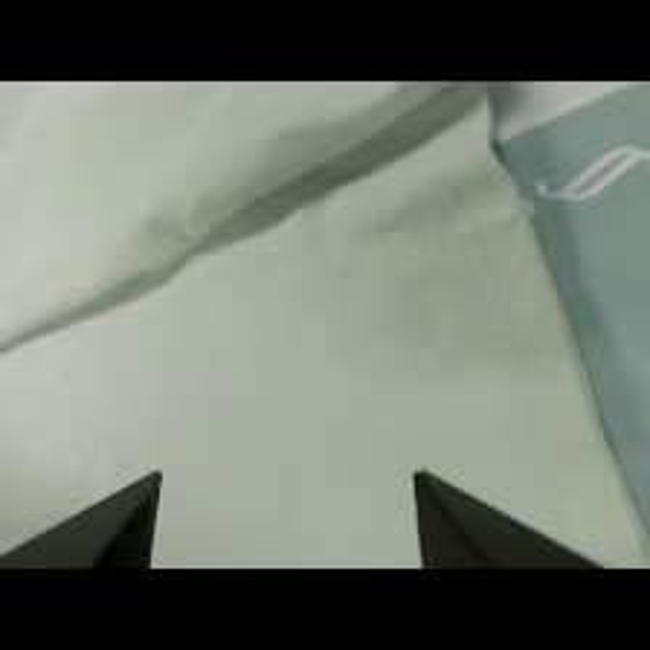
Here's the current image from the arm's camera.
- So how far away from us is the spot at pixel 274,117 in this picture? Measure in centimeters. Answer in JSON.
- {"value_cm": 25.0}
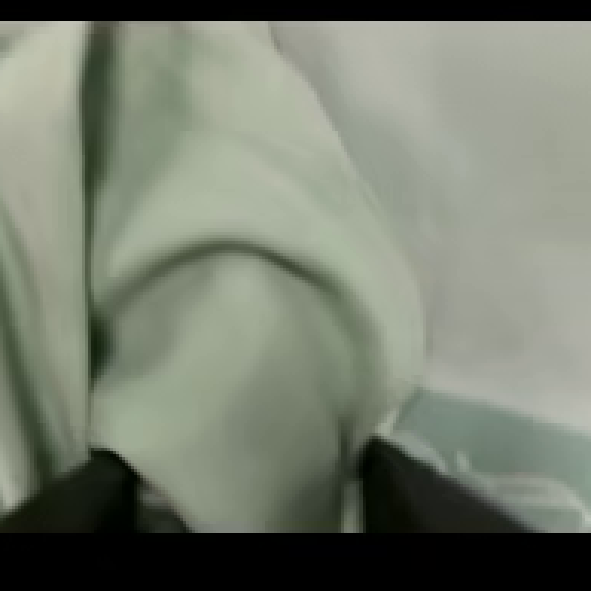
- So how far away from us is the spot at pixel 498,351 in this picture? Measure in centimeters. Answer in JSON.
- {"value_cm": 16.3}
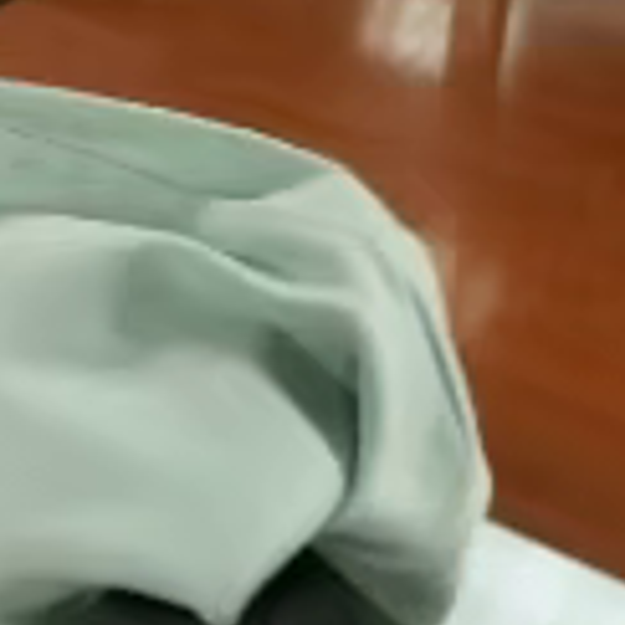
- So how far away from us is the spot at pixel 69,79 in this picture? Measure in centimeters. Answer in JSON.
- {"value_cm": 129.4}
